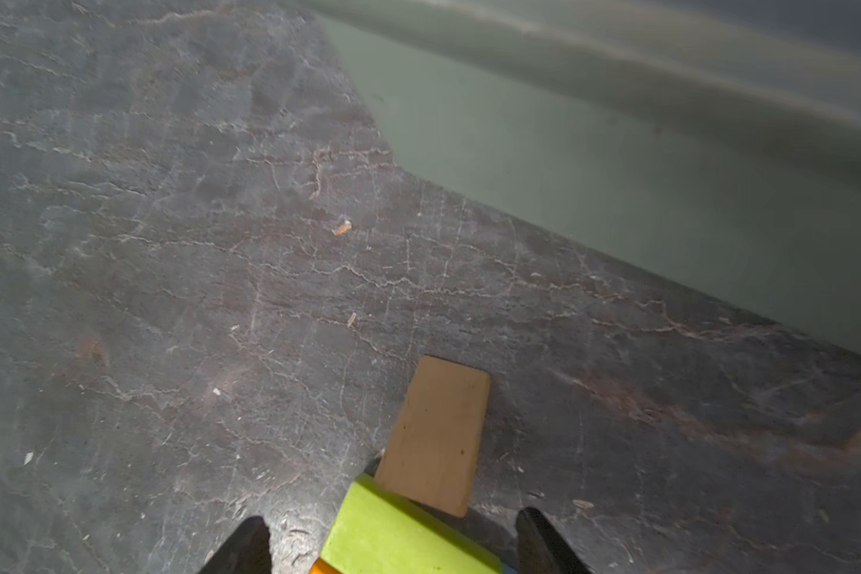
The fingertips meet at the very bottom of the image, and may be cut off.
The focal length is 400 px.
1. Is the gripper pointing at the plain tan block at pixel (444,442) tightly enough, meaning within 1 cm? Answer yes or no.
no
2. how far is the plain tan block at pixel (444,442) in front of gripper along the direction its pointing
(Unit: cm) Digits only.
4.7
